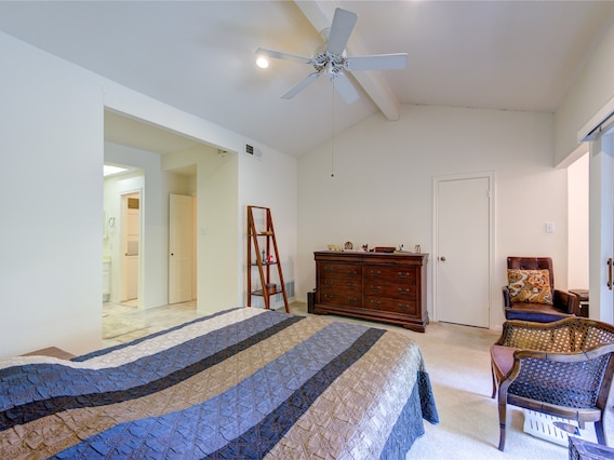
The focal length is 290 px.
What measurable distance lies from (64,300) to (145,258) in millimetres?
2515

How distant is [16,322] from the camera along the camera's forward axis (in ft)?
6.84

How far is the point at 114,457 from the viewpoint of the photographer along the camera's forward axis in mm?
764

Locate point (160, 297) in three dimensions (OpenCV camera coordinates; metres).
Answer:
(-2.51, 1.16, 4.92)

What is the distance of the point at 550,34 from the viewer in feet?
7.20

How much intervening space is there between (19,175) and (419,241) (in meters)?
4.35

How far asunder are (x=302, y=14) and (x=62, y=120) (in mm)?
2205

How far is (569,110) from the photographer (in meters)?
2.85

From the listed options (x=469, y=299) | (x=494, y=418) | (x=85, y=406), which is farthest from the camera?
(x=469, y=299)

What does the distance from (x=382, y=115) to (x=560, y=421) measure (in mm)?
4072

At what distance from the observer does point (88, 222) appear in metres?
2.47

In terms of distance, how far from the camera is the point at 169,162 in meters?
4.93

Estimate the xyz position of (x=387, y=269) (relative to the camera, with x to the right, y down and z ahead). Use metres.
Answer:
(1.09, 0.53, 3.92)

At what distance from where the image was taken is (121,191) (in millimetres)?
5200

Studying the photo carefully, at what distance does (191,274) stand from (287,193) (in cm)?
240

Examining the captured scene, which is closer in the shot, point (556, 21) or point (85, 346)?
point (556, 21)

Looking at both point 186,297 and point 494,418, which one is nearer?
point 494,418

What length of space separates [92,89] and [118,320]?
10.1ft

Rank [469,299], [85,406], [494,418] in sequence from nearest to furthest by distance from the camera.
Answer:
[85,406] → [494,418] → [469,299]

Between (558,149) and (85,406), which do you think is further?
(558,149)

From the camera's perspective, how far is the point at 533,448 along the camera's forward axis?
1.70 m

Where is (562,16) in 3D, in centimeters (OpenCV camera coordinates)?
(177, -148, 202)

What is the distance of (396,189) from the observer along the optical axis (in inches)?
174
